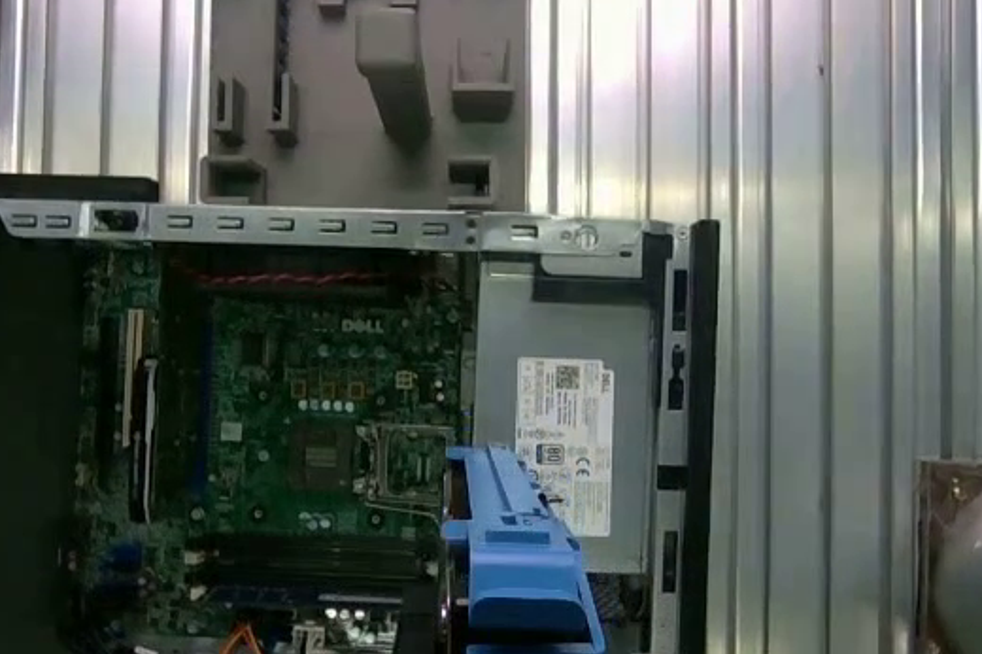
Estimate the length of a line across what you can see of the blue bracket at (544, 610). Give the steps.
Actual size ≈ 2.1 cm
Endpoints: (468, 618), (594, 605)
Size in pixels = √((594 − 468)² + (618 − 605)²) = 127 px
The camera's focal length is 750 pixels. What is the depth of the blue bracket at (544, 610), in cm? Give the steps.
Depth = focal length × actual size ÷ size in pixels = 750 × 2.1 ÷ 127 = 12.4 cm
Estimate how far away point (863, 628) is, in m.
0.484
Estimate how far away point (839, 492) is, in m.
0.487
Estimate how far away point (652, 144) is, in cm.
49.5
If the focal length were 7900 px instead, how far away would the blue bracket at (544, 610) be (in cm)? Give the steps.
Depth = focal length × actual size ÷ size in pixels = 7900 × 2.1 ÷ 127 = 130.6 cm
